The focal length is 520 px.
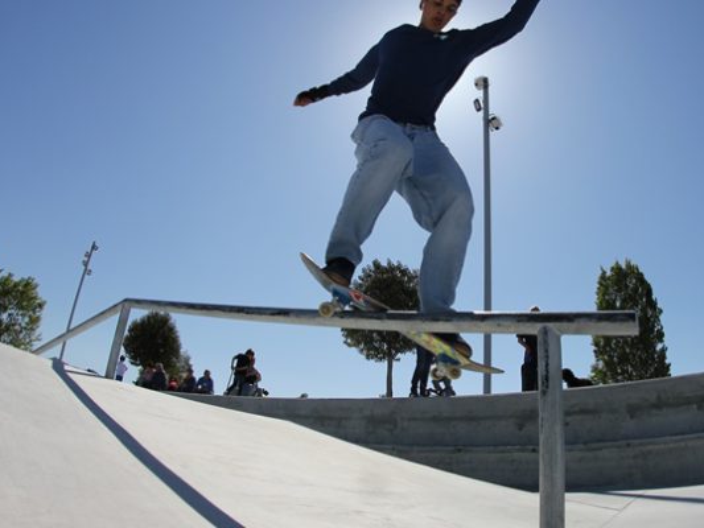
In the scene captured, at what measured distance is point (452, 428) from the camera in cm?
708

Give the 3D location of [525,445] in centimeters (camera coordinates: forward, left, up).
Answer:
(644, -208, -219)

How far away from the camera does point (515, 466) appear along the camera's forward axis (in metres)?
6.32

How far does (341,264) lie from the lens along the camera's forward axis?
273 centimetres

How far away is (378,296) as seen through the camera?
28.1 m

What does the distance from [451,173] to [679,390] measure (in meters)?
4.44

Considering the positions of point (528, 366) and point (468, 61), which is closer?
point (468, 61)

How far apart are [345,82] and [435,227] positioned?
133cm

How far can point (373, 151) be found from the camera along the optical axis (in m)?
2.79

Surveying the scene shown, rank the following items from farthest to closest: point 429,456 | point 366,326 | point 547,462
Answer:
1. point 429,456
2. point 366,326
3. point 547,462

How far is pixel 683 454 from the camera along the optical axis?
17.7 ft

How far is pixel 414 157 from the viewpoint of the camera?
2.95 m

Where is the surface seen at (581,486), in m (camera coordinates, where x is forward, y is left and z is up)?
(5.73, -2.44, -2.37)

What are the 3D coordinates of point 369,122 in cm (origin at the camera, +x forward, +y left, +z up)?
(296, -10, 80)

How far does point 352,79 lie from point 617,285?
108 ft

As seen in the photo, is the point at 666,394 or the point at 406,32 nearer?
the point at 406,32

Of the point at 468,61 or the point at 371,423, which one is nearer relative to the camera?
the point at 468,61

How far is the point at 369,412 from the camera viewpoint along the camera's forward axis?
26.2 feet

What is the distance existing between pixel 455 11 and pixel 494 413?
202 inches

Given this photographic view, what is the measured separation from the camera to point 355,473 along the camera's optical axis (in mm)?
3051

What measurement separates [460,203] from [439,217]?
13 centimetres

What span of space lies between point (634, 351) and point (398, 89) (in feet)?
103

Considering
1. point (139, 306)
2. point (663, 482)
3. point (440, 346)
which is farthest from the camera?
point (663, 482)
